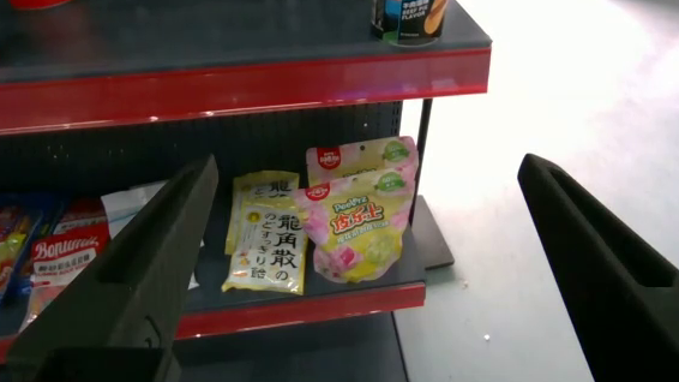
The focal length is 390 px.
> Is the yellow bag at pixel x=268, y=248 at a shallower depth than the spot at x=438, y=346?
yes
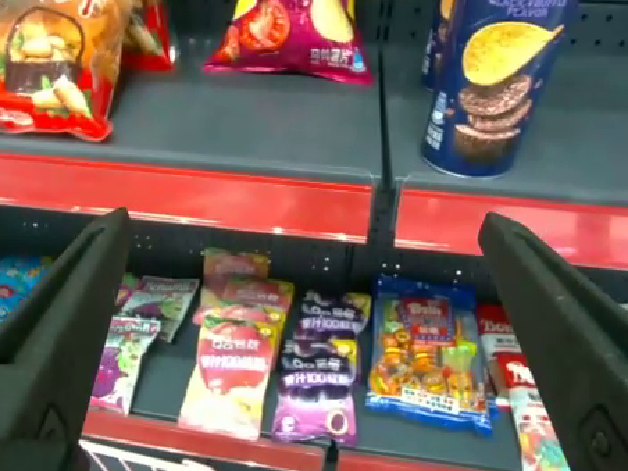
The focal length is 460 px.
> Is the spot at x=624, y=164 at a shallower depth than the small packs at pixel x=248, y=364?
yes
